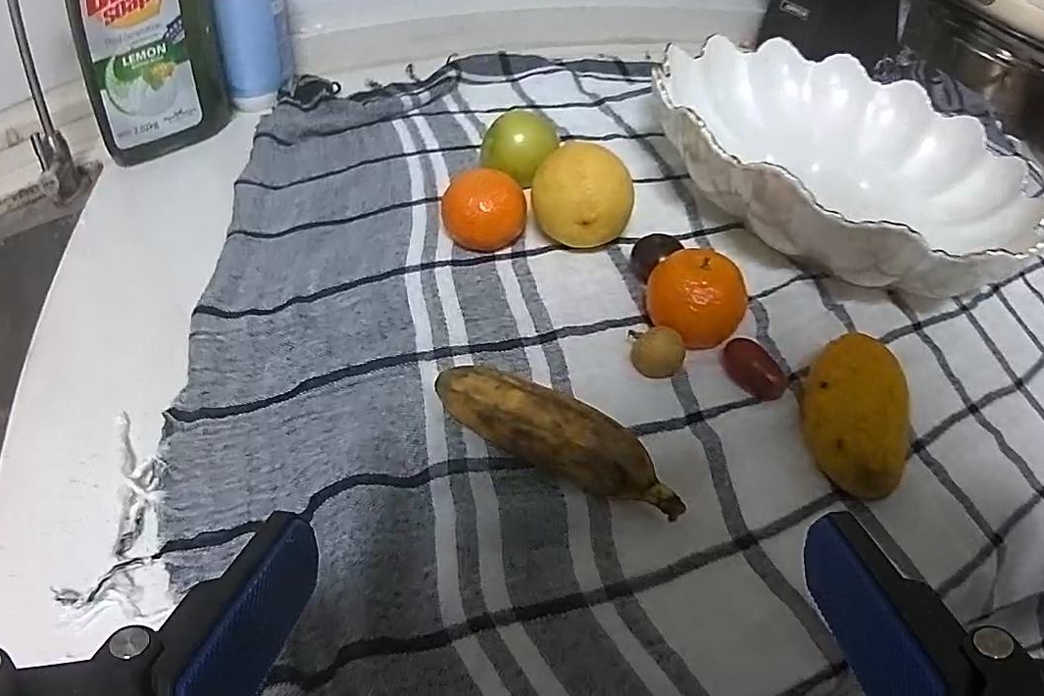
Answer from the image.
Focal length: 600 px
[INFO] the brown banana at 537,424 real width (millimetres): 28
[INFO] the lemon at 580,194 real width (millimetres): 52
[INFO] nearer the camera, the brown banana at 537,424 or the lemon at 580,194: brown banana
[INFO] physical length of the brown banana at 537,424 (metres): 0.100
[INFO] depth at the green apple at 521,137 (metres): 0.335
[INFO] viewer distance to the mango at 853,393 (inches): 8.8
